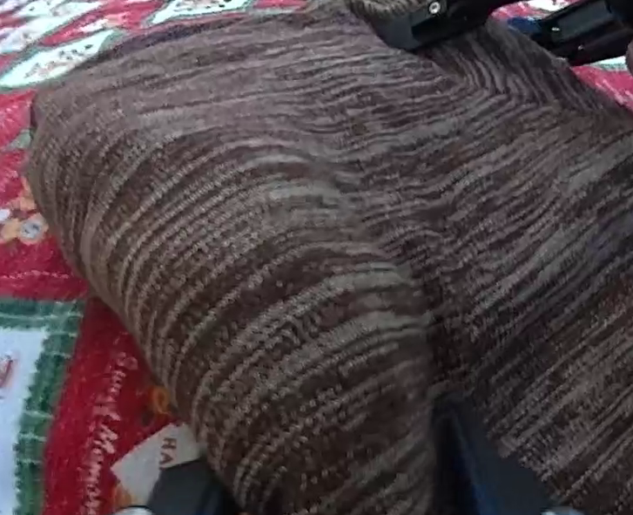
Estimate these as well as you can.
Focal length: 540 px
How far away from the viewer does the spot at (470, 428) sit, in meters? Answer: About 0.095 meters.
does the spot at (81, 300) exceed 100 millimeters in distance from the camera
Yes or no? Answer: Yes.
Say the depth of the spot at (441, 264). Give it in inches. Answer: About 4.9 inches.
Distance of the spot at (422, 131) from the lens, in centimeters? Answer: About 15.9 centimeters.
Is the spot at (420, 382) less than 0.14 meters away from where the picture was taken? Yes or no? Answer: Yes.
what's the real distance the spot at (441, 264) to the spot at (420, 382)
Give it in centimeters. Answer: About 4.0 centimeters.
